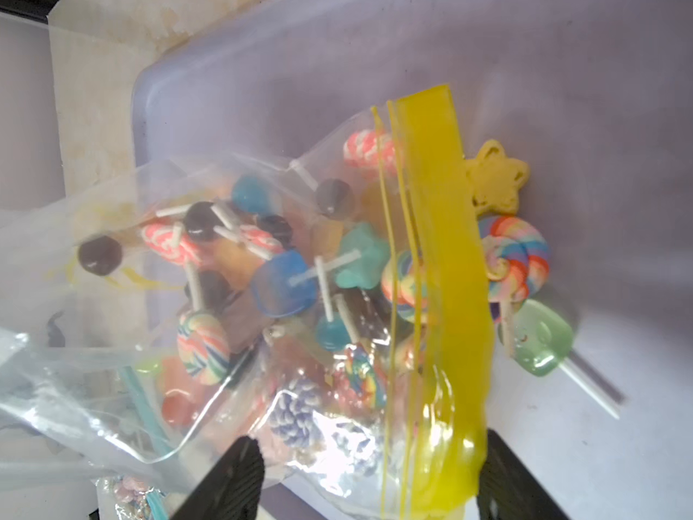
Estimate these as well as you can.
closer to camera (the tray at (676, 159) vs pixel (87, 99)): the tray at (676, 159)
